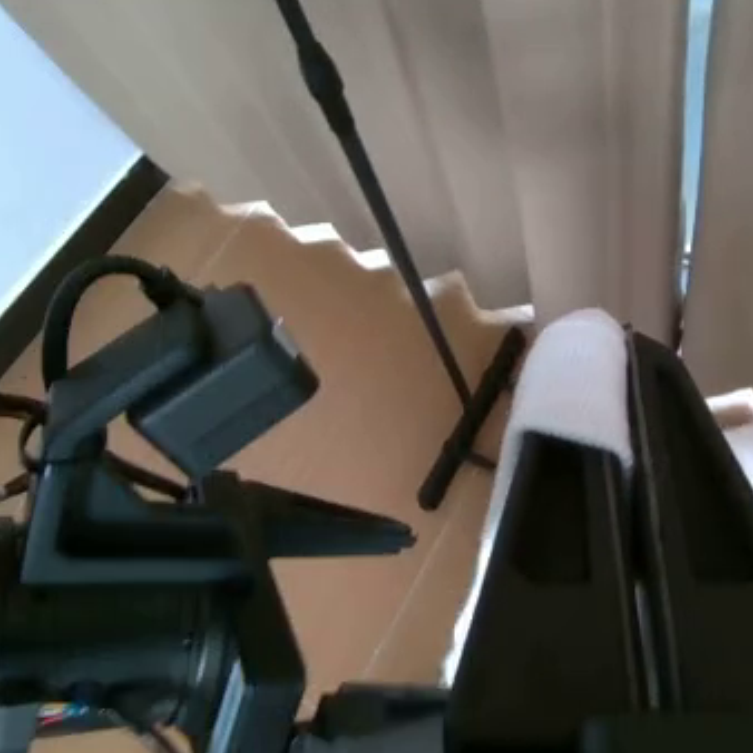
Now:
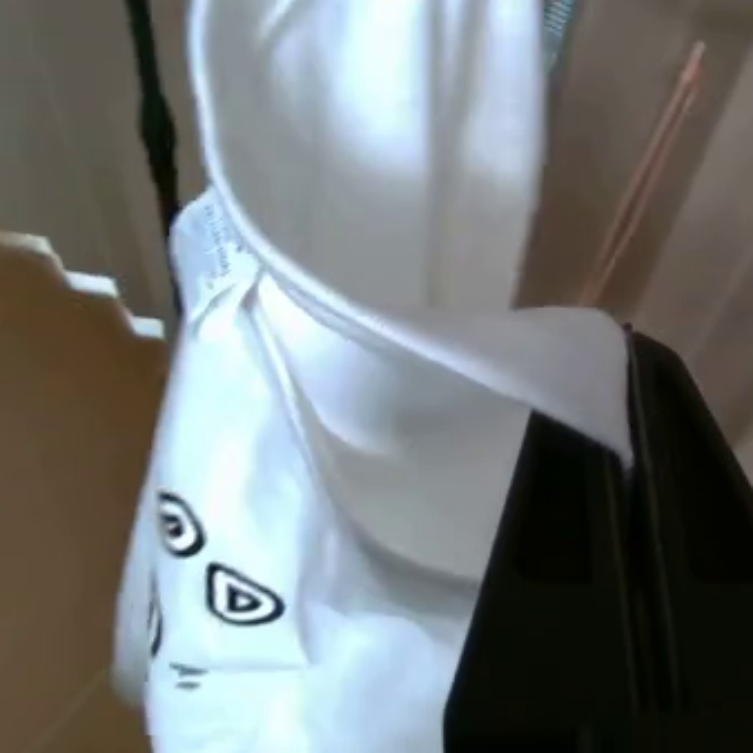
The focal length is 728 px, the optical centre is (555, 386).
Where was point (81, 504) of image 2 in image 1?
[359, 436]
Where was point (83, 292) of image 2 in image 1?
[312, 245]
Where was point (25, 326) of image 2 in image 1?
[274, 285]
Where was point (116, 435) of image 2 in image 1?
[371, 368]
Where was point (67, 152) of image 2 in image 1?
[259, 115]
